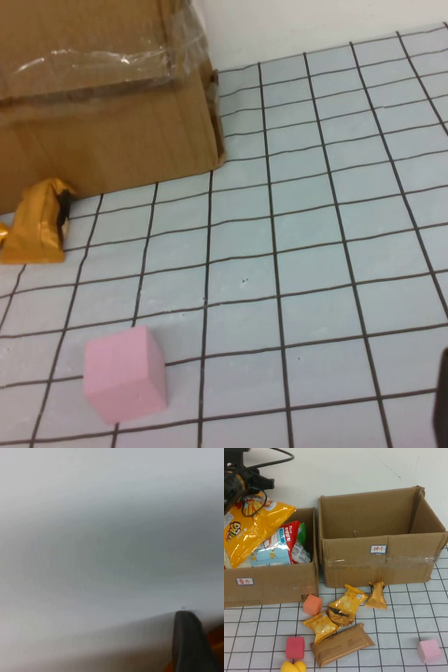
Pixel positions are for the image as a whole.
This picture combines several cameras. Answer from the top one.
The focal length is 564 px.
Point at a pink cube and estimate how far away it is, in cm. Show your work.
Position in the image: (125, 373)
Edges: (112, 335), (137, 418)
Span in pixels = √((137 - 112)² + (418 - 335)²) = 87 px
Actual span ≈ 5.2 cm
Depth = focal length · actual span / span in pixels = 564 · 5.2 / 87 = 33.7 cm
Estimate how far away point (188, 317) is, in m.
0.392
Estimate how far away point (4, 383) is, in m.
0.376
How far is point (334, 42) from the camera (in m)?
0.644
